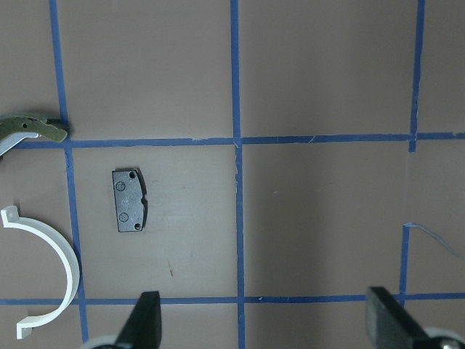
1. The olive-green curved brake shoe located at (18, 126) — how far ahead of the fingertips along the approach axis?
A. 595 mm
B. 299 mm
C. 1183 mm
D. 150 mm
B.
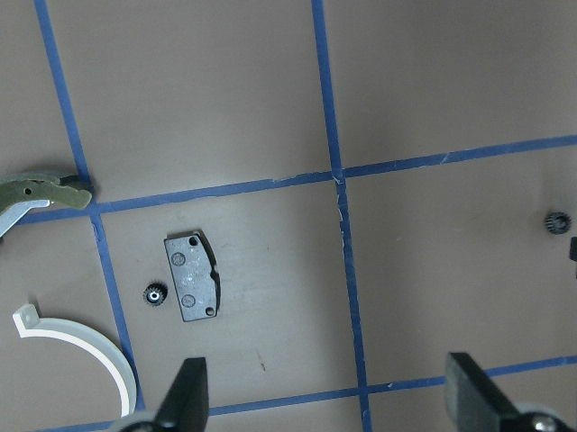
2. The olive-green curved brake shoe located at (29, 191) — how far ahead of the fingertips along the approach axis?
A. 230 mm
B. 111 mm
A.
